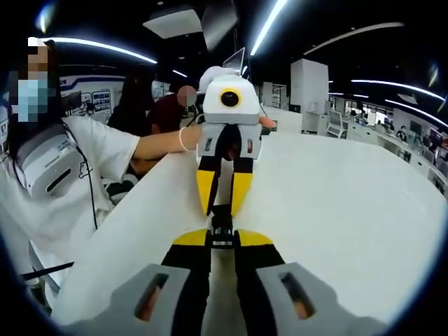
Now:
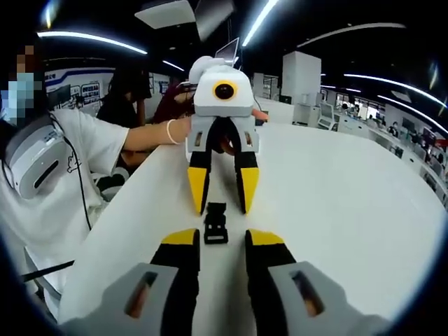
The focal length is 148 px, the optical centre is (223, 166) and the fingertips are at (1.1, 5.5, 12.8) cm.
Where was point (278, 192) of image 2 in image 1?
[280, 196]
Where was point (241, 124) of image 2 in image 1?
[248, 132]
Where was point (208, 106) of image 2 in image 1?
[216, 113]
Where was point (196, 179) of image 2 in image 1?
[204, 181]
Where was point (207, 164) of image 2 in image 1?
[216, 168]
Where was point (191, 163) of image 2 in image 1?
[200, 166]
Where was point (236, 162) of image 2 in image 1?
[234, 167]
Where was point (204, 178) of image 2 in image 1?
[211, 180]
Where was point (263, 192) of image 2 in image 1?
[267, 196]
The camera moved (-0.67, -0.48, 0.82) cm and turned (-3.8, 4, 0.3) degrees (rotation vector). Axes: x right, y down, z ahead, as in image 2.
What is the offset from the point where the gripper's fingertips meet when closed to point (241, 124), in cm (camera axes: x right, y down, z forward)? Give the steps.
In image 1: (248, 132)
Lens distortion: small
Corrected for the turn = (248, 132) rotated by (3.8, -4, -0.3) degrees = (238, 122)
Shift in x = 238 - 241 = -3 px, too small to triangulate
Depth ≈ 18.7 cm
Right of the camera ≈ 2.3 cm
Down from the camera ≈ -5.5 cm
From the fingertips = (right, down, depth) - fingertips = (2.3, -5.5, 18.7) - (1.1, 5.5, 12.8) = (1.2, -11.0, 5.9) cm
Between the fingers? no
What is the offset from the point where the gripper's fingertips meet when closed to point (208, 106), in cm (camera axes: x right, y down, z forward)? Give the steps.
In image 1: (216, 113)
Lens distortion: small
Corrected for the turn = (216, 113) rotated by (3.8, -4, -0.3) degrees = (205, 101)
Shift in y = 101 - 106 = -5 px, too small to triangulate
Depth ≈ 17.5 cm
Right of the camera ≈ -1.9 cm
Down from the camera ≈ -7.7 cm
From the fingertips = (right, down, depth) - fingertips = (-1.9, -7.7, 17.5) - (1.1, 5.5, 12.8) = (-3.0, -13.2, 4.7) cm
Between the fingers? no
